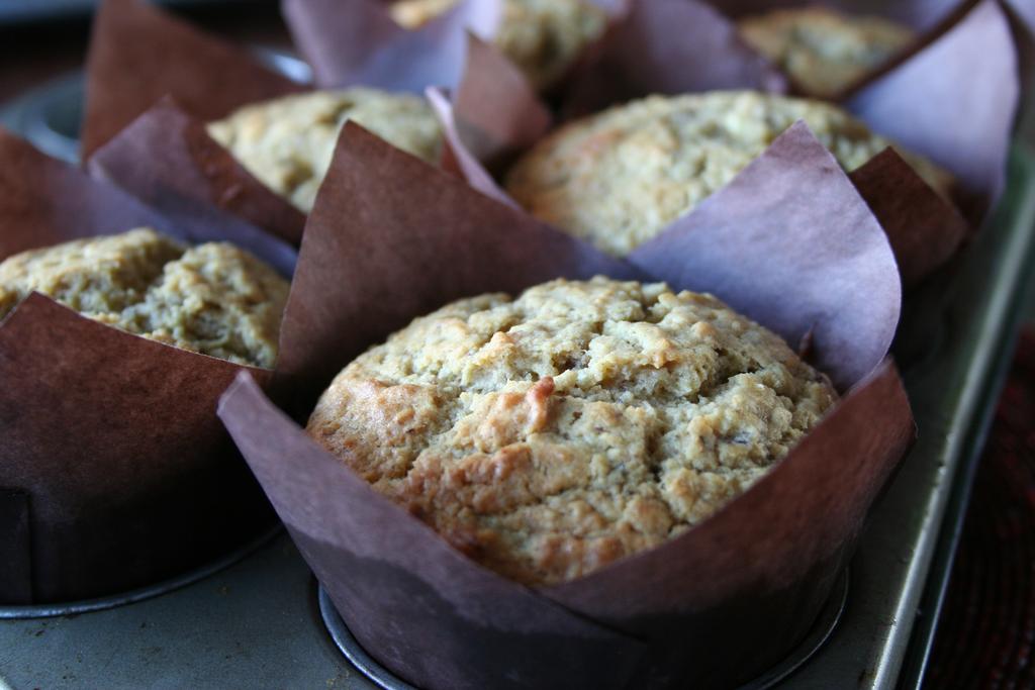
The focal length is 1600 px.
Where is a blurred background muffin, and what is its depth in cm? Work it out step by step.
Location: (673, 160)
Edges: (508, 190), (943, 172)
Span in the image = √((943 − 508)² + (190 − 172)²) = 435 px
Actual span ≈ 7.4 cm
Depth = focal length × actual span / span in the image = 1600 × 7.4 / 435 = 27.2 cm
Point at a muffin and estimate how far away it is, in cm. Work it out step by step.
Location: (568, 418)
Edges: (315, 438), (833, 397)
Span in the image = √((833 − 315)² + (438 − 397)²) = 520 px
Actual span ≈ 6.8 cm
Depth = focal length × actual span / span in the image = 1600 × 6.8 / 520 = 20.9 cm
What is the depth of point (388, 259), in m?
0.241
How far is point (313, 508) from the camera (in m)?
0.194
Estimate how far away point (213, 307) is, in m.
0.235
